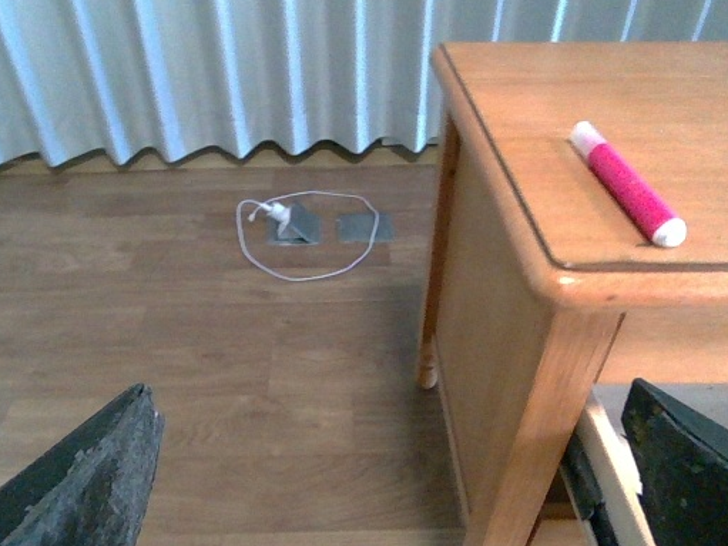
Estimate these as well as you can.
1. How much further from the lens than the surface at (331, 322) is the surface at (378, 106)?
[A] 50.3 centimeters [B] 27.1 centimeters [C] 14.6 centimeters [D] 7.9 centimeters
A
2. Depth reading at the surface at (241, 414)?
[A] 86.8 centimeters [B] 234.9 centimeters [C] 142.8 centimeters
A
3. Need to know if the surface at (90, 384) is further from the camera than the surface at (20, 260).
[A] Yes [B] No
B
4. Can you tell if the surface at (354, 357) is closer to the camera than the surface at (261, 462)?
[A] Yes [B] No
B
